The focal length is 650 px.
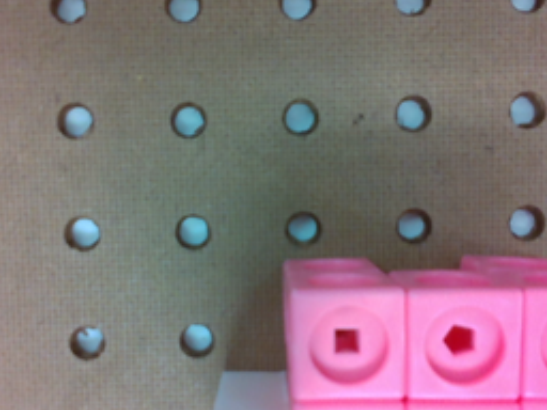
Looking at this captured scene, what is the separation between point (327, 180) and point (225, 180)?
0.02 meters

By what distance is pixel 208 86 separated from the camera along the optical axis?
5.79 inches

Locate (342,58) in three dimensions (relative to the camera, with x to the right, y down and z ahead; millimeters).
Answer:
(15, -32, 147)

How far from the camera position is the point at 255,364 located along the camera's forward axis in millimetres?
151

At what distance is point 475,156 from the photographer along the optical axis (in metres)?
0.15

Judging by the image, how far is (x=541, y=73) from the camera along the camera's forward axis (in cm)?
14.7

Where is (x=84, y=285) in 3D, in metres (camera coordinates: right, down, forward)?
(-0.043, 0.018, 0.149)

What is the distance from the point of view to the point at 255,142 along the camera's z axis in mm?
148

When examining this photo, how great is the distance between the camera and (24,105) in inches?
5.80

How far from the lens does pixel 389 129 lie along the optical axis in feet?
0.48

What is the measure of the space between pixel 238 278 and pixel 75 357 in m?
0.04

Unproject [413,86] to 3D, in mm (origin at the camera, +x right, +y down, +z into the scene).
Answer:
(31, -26, 147)

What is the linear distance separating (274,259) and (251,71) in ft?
0.14

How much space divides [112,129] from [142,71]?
0.01 metres

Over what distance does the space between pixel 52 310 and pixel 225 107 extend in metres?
0.06

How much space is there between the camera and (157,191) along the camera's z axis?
0.15 metres

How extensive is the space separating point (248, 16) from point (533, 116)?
6.8 centimetres

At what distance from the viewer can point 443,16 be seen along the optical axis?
14.6 centimetres
